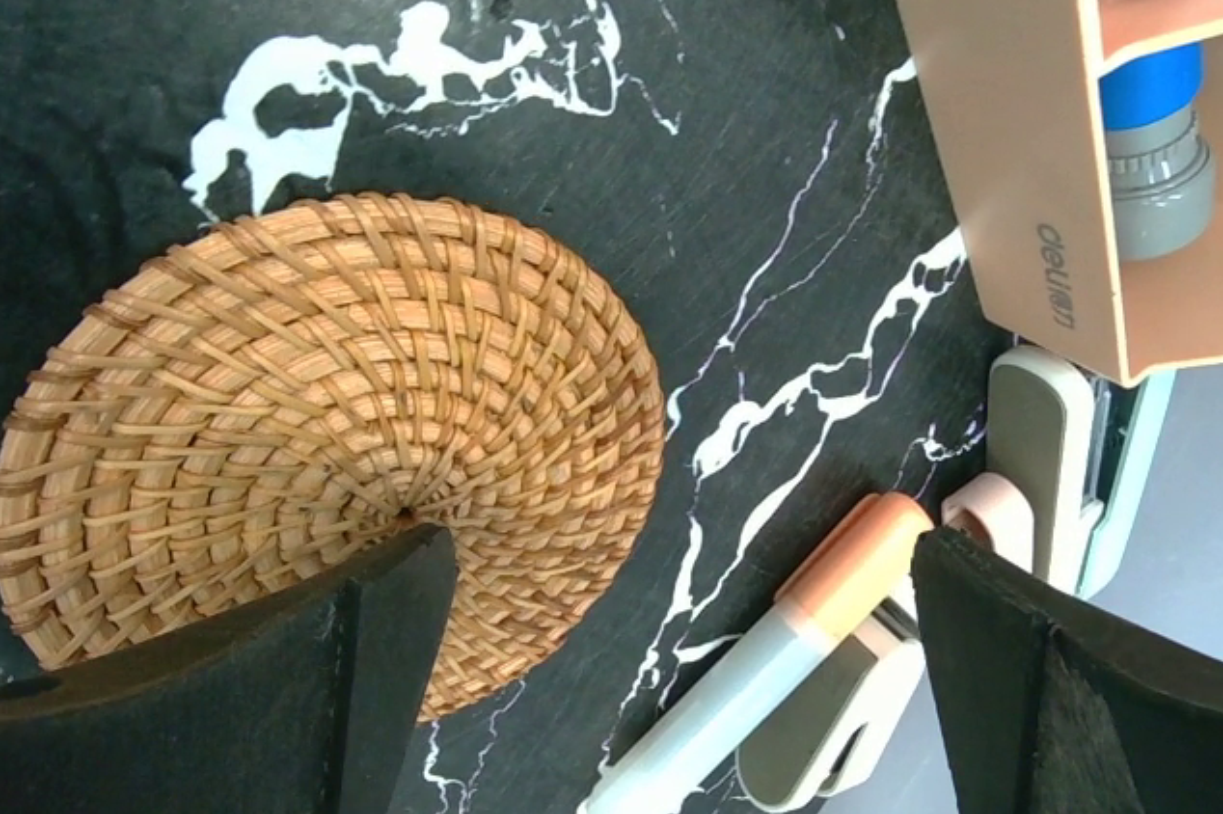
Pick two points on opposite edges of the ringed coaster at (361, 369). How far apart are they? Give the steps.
Actual span ≈ 9.3 cm
Edges: (16, 403), (652, 488)
Span in the image = sqrt((652 - 16)^2 + (488 - 403)^2) = 642 px
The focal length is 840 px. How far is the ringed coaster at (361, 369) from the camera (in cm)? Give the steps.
Depth = focal length * actual span / span in the image = 840 * 9.3 / 642 = 12.2 cm
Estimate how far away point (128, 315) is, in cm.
10.5
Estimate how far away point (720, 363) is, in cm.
17.7
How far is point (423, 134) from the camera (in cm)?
12.3
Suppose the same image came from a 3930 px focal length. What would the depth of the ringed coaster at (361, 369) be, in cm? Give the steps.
Depth = focal length * actual span / span in the image = 3930 * 9.3 / 642 = 56.9 cm
